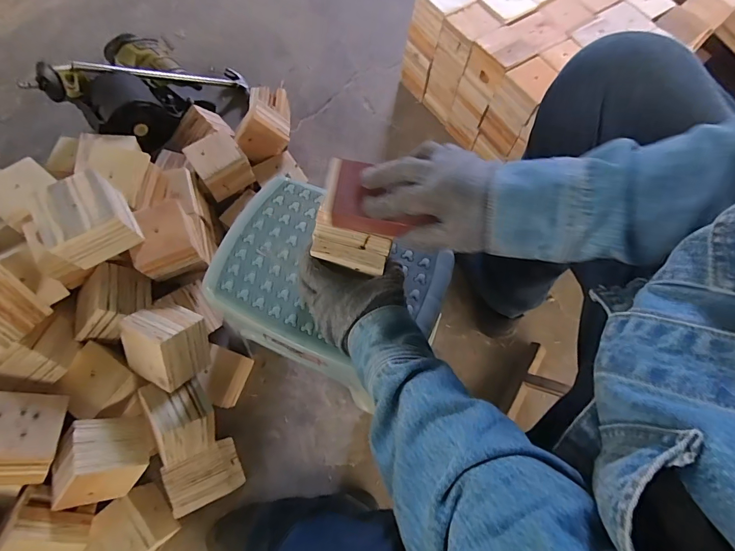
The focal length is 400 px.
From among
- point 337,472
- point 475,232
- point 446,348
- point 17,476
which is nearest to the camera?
point 475,232

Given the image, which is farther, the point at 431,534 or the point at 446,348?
the point at 446,348

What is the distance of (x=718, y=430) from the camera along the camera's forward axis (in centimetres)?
17.2

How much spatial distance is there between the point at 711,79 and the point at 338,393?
0.713 metres

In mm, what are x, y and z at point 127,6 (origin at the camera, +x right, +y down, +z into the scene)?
(-687, -769, 1132)

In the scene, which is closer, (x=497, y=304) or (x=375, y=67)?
(x=497, y=304)

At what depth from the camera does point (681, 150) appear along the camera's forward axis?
1.059 ft

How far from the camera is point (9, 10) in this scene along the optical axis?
42.71 inches

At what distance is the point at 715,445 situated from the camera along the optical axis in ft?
0.542

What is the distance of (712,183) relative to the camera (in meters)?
0.304

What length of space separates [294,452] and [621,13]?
112.9cm

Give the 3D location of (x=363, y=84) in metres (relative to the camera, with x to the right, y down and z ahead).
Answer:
(-0.012, -0.520, 1.078)

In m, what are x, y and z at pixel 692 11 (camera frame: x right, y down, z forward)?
(0.718, -0.583, 0.873)

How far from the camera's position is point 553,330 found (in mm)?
832

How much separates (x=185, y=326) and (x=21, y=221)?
1.078 ft

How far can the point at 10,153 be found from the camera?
0.967m

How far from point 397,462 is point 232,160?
0.649 meters

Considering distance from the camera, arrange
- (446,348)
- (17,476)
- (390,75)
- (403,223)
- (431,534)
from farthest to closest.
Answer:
(390,75) → (446,348) → (17,476) → (403,223) → (431,534)

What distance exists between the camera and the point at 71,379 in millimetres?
613

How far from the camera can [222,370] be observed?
72.0cm

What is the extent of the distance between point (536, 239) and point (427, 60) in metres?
0.738

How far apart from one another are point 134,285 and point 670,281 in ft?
2.354

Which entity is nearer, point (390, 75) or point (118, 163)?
point (118, 163)
